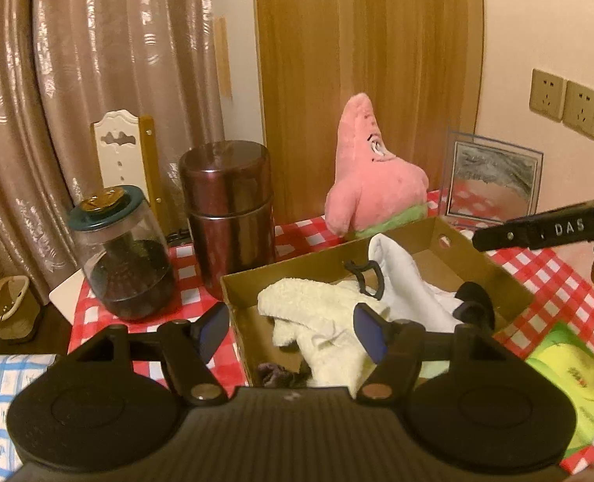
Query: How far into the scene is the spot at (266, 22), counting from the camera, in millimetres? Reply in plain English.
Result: From the lens, the spot at (266, 22) is about 321 mm away.
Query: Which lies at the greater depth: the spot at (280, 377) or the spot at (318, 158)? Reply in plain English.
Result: In terms of distance to the camera, between the spot at (280, 377) and the spot at (318, 158) the larger belongs to the spot at (318, 158).
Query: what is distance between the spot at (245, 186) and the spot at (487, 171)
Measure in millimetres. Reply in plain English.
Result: The actual distance between the spot at (245, 186) and the spot at (487, 171) is close to 426 mm.
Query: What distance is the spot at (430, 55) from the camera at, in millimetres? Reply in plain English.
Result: The z-distance from the camera to the spot at (430, 55) is 420 mm.
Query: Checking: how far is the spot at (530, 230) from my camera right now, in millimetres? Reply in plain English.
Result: The z-distance from the camera to the spot at (530, 230) is 166 mm.
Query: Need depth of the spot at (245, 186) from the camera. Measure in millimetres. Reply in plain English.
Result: The distance from the camera to the spot at (245, 186) is 302 mm.
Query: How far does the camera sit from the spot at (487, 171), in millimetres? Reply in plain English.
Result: Relative to the camera, the spot at (487, 171) sits at a depth of 436 mm.
